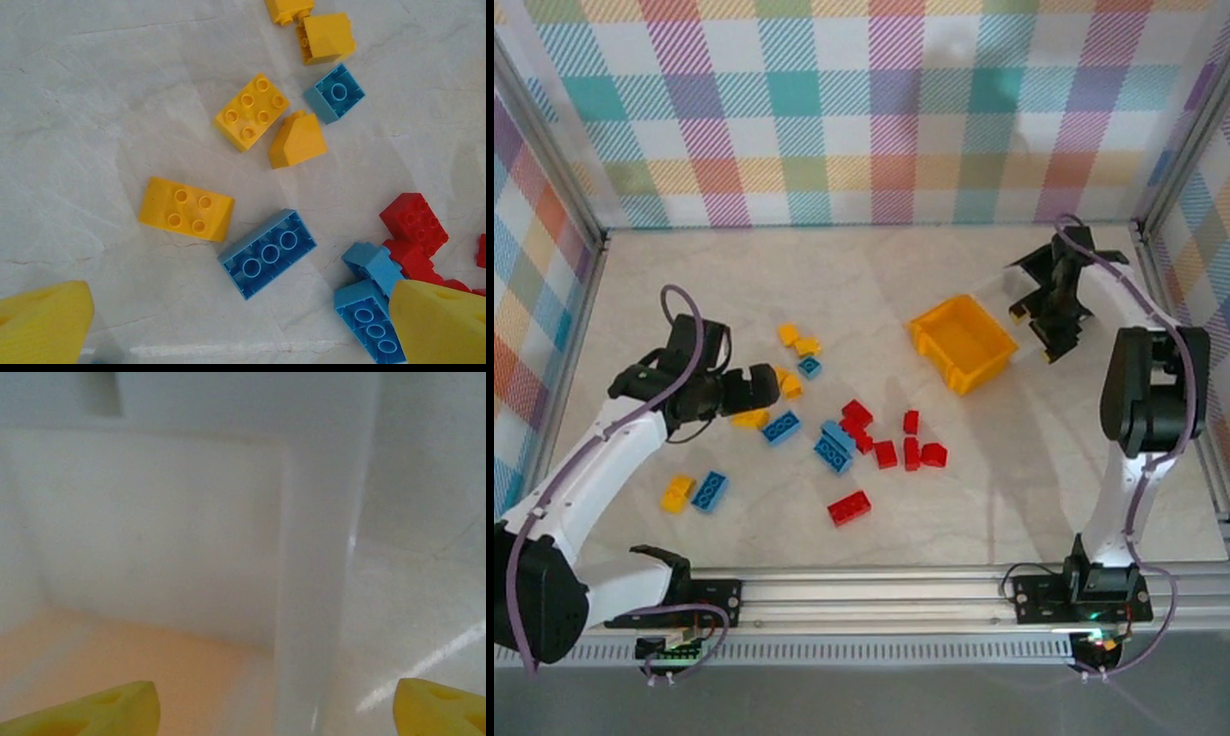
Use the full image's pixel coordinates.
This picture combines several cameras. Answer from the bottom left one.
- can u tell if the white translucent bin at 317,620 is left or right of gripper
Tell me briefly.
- Confirmed: right.
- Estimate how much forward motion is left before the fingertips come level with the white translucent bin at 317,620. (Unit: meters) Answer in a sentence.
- It's 0.046 m.
